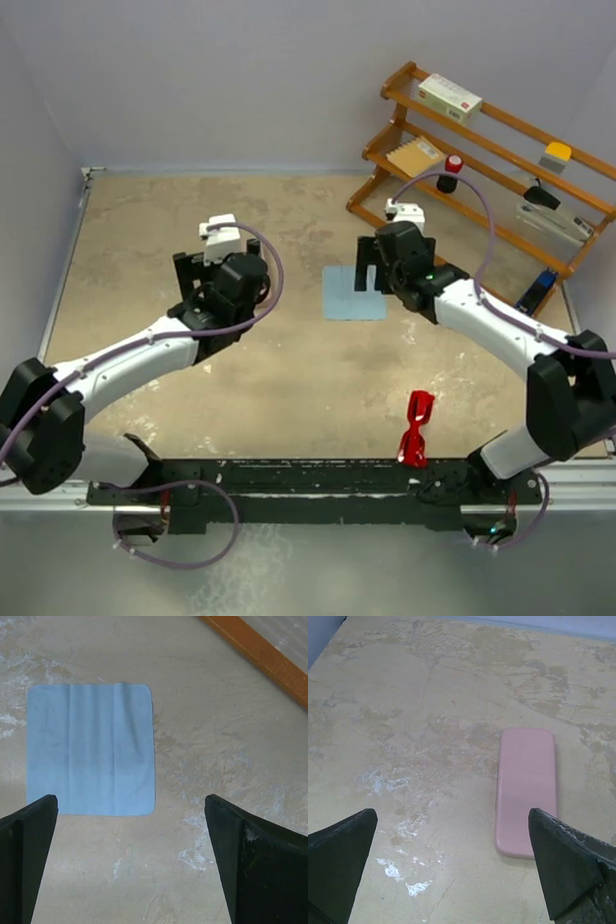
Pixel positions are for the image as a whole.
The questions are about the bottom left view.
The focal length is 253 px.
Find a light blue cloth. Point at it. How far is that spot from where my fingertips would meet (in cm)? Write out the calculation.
Where the fingertips would meet: at (130, 800), depth ≈ 15.0 cm
Light blue cloth: at (90, 747), depth ≈ 26.4 cm
Ahead = object depth − fingertip depth = 26.4 − 15.0 = 11.4 cm
Right of the fingertips ≈ -4.3 cm
Down from the fingertips ≈ -4.3 cm
Distance = √(ahead² + right² + down²) = √(11.4² + (-4.3)² + (-4.3)²) = 12.9 cm
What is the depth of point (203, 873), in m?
0.26
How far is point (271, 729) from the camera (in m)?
0.25
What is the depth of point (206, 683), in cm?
25.4
